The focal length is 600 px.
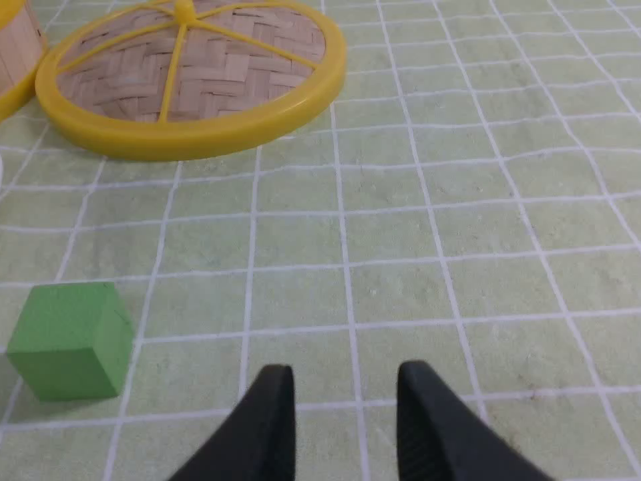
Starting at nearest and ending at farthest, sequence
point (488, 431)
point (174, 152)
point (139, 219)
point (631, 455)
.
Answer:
point (488, 431)
point (631, 455)
point (139, 219)
point (174, 152)

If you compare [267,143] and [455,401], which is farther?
[267,143]

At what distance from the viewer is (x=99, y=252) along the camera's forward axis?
1.051ft

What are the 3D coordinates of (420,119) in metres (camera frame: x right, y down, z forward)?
(0.066, -0.080, 0.402)

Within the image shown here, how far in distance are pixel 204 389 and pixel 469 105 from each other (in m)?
0.267

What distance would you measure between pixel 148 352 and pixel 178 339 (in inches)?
0.55

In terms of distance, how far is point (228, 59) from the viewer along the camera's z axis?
414 mm

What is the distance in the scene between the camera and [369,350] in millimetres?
265

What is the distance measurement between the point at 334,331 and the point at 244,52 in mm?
232

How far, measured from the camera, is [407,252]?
1.015 ft

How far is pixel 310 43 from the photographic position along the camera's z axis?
17.53 inches

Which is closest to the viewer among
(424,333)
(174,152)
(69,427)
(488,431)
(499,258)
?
(488,431)

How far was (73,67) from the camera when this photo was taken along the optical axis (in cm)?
43.3

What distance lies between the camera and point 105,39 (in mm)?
448

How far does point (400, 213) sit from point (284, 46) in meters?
0.174

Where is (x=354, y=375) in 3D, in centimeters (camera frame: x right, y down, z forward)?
(1.5, 5.7, 25.6)

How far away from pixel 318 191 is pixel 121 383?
6.04 inches

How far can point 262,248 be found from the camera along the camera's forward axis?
1.040ft

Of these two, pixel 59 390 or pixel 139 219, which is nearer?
pixel 59 390

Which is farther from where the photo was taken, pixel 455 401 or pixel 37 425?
pixel 37 425

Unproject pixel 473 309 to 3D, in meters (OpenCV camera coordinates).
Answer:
(0.070, 0.032, 0.280)

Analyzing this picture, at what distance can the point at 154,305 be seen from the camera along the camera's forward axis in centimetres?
29.1

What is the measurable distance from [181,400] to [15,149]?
0.781 ft
